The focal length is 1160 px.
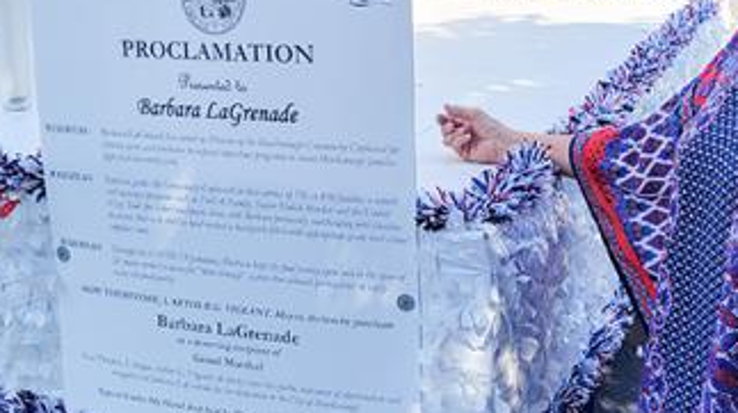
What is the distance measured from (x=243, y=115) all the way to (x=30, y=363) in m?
0.74

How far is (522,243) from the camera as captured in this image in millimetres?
1855

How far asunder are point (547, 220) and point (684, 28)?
163cm

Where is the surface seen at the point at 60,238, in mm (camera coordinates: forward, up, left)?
(1986, -53, 516)

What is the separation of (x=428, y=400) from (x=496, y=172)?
1.28ft

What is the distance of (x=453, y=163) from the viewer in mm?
2202

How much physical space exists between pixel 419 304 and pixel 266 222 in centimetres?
27

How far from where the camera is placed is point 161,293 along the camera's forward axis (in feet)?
6.32

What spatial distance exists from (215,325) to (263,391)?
134 millimetres

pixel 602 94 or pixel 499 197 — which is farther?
pixel 602 94

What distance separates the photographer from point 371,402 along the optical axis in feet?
6.10

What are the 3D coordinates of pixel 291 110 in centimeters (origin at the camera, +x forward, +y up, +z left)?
(173, 14, 11)

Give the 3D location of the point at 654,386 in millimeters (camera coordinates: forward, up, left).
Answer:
(1884, -296, -468)

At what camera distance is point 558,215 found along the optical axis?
6.79 ft

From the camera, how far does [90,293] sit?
1993 mm

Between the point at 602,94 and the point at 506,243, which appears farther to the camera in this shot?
the point at 602,94

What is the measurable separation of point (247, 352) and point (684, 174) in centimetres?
75

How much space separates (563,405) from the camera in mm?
2138

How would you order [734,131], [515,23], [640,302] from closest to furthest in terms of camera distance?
[734,131], [640,302], [515,23]

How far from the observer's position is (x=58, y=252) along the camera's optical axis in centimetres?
200

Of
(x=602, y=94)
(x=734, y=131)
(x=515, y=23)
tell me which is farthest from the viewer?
(x=515, y=23)

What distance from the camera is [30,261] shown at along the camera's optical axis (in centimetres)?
211

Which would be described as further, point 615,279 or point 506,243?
point 615,279
